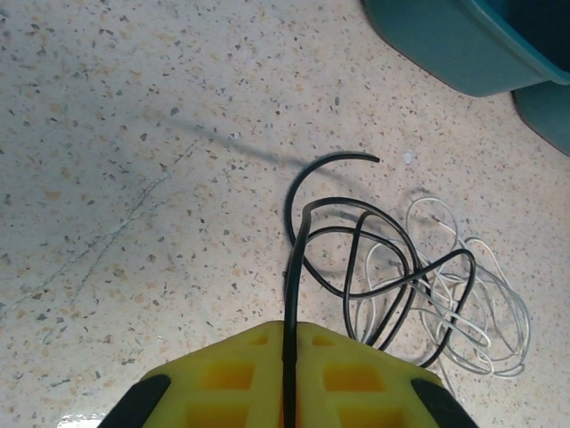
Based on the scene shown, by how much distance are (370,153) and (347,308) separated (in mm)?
94

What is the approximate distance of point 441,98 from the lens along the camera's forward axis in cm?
24.9

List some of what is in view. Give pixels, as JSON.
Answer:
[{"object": "black cable", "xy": [378, 259]}]

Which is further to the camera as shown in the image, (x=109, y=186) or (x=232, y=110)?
(x=232, y=110)

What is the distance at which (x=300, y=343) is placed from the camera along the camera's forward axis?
7.7 cm

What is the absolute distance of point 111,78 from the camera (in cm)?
14.8

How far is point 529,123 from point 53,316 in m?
0.357

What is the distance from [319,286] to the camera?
192mm

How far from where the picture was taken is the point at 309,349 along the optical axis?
0.242 feet

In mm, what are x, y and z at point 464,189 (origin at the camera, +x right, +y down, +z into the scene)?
(133, -18, 255)

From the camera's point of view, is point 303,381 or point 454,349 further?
point 454,349

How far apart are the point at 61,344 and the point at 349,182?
160mm

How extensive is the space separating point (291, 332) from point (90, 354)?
104mm

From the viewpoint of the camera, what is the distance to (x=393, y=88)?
0.226m

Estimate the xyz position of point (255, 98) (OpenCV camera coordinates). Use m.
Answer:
(-0.015, -0.060, 0.180)

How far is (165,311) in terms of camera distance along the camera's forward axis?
153 millimetres

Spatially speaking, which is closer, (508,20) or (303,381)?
(303,381)

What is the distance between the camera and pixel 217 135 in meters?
0.169
